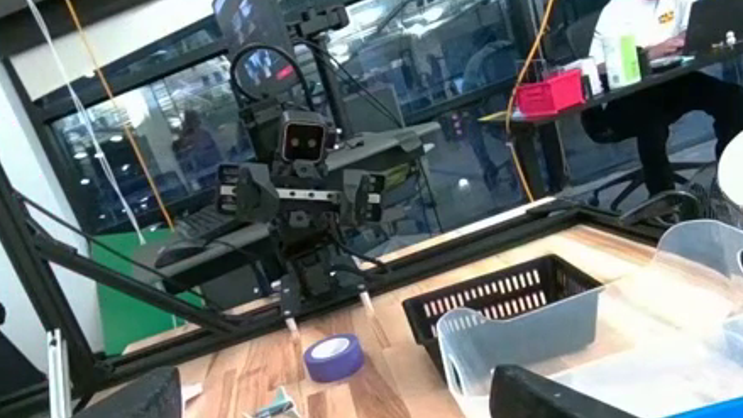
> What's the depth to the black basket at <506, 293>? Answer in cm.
53.8 centimeters.
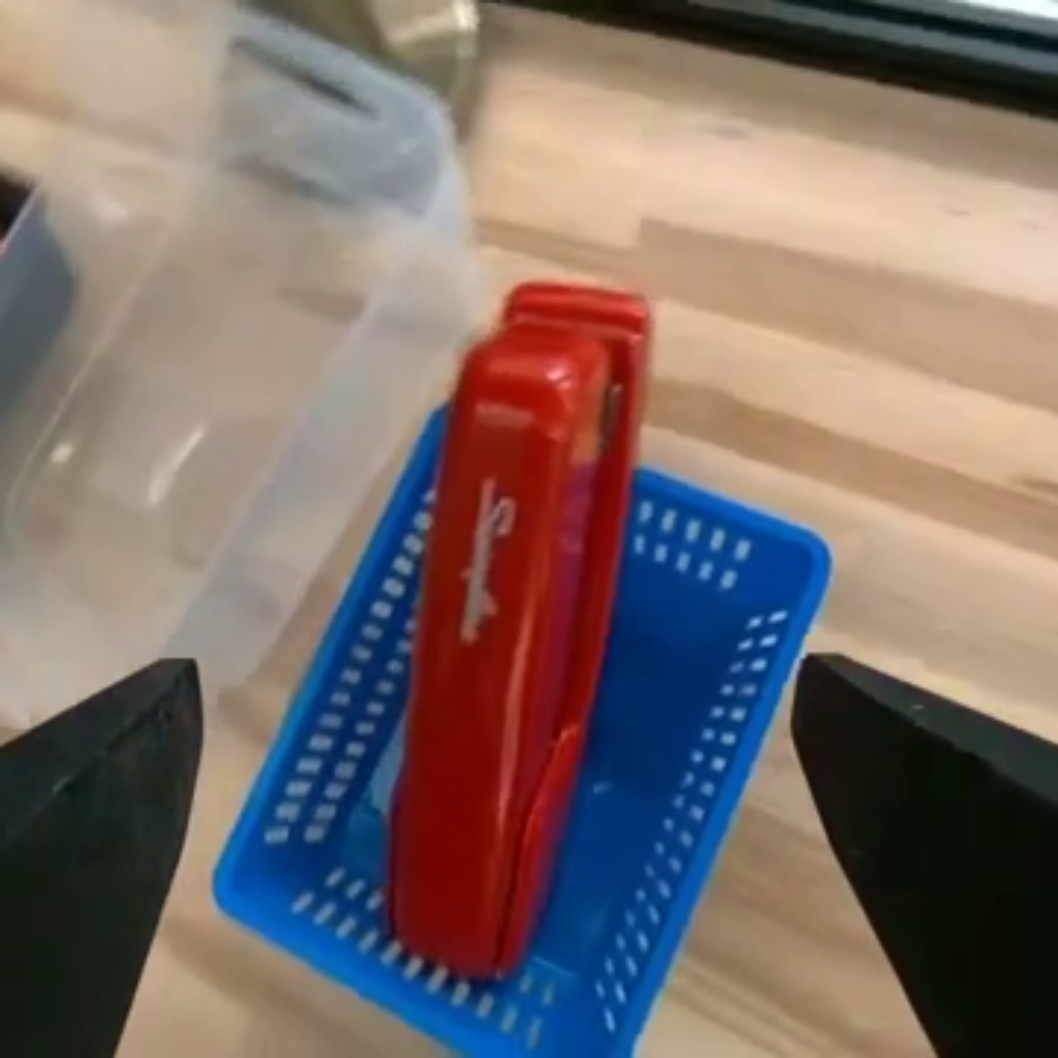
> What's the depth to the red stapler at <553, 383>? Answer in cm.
19.8 centimeters.
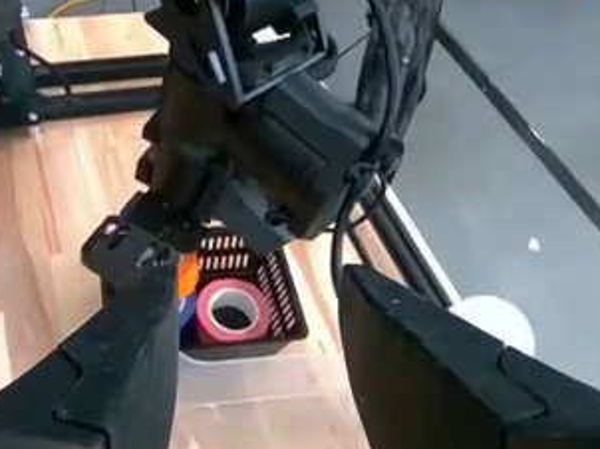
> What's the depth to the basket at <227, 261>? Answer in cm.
57.8 centimeters.
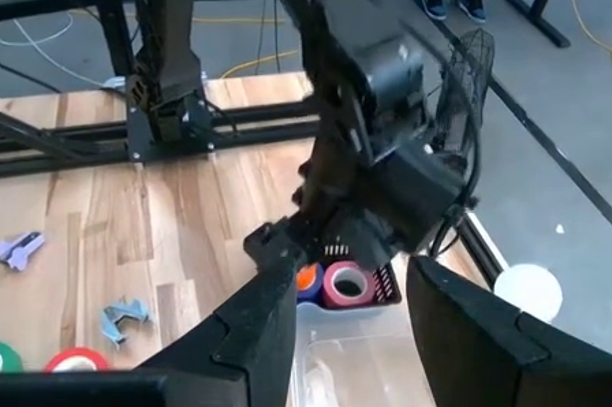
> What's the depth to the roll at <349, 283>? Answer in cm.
54.1 centimeters.
